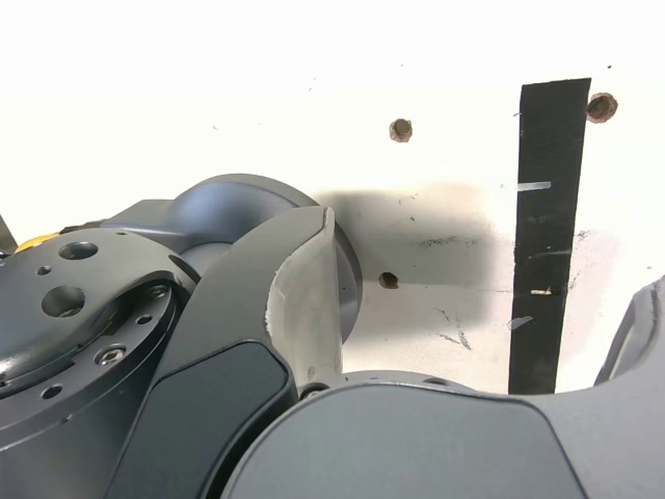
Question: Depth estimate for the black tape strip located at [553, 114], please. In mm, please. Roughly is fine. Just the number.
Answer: 138

